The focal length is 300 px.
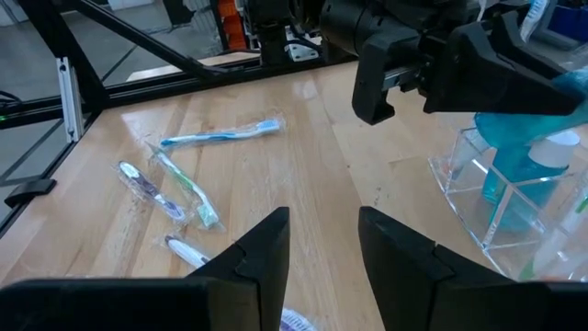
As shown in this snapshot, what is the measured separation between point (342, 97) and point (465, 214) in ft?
0.89

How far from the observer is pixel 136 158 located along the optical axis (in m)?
0.43

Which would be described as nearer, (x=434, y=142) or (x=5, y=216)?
(x=434, y=142)

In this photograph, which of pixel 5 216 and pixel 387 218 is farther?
pixel 5 216

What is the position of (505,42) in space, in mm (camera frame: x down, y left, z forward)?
(-84, -142, 199)

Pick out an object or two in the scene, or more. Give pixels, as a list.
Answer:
- clear plastic holder (514, 202)

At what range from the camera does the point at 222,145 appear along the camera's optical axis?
0.43 m

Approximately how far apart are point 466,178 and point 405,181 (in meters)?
0.06

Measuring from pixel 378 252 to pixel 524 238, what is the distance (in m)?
0.24

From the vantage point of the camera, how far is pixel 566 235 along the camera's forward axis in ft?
0.63

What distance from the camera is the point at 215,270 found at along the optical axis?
61 millimetres

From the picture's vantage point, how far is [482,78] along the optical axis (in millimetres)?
182

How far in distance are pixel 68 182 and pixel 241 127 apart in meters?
0.25

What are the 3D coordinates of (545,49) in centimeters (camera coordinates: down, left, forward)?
(-93.0, -198.1, 232.7)

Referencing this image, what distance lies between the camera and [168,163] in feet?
1.34

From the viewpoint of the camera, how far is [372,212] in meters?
0.10

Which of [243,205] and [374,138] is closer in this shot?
[243,205]

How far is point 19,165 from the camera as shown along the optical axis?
2040 millimetres
